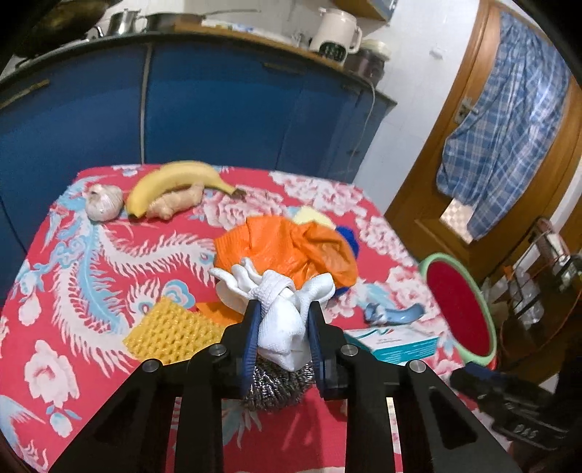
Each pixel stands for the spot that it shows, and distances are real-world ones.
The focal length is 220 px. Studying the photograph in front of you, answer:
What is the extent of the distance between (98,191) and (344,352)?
0.964 feet

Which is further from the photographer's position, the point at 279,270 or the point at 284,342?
the point at 279,270

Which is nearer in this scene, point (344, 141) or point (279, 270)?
point (279, 270)

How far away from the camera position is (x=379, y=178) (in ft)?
4.213

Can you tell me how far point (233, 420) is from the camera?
0.125 metres

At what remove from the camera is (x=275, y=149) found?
71.5 cm

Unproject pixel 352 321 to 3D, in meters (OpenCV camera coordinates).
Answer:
(0.069, 0.075, 0.216)

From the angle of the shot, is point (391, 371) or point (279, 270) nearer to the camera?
point (391, 371)

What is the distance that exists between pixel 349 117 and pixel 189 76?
74.7cm

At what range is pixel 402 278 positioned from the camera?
28.6 cm

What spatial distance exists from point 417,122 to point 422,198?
1.466ft

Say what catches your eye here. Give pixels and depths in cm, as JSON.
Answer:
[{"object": "banana", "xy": [175, 182], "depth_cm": 26.7}, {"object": "yellow sponge cloth", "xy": [171, 335], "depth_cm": 13.7}, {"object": "orange bag", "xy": [287, 247], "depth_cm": 19.6}, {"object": "crumpled white glove", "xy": [280, 309], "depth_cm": 10.9}, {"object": "steel wool scourer", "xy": [278, 386], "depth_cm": 12.1}]

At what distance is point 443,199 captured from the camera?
1.030m

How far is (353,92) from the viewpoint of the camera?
74.0cm

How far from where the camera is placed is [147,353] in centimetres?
12.5

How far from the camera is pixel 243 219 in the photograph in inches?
11.01

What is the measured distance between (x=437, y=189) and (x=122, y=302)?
139.2cm

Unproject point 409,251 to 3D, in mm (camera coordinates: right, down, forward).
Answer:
(809, 15, 1313)
